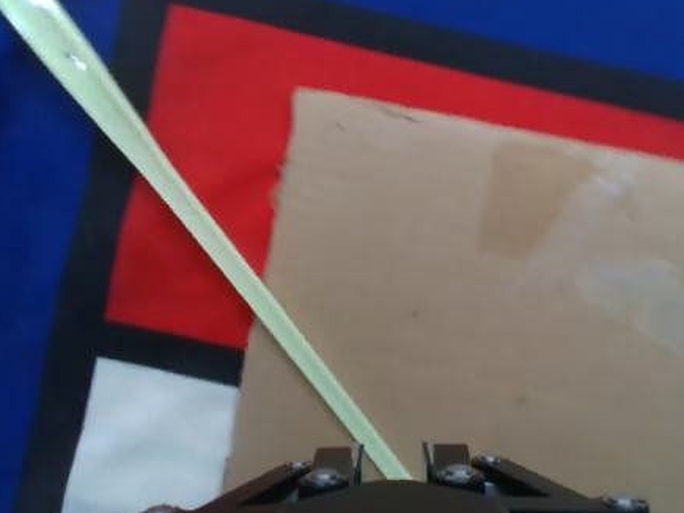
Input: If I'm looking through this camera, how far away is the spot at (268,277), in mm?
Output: 381
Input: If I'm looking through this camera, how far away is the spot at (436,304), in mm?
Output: 371
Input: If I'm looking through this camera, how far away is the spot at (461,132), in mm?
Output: 370
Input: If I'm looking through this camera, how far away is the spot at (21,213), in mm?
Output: 394
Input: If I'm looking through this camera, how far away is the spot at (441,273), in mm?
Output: 371
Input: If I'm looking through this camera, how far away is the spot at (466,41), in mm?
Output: 371
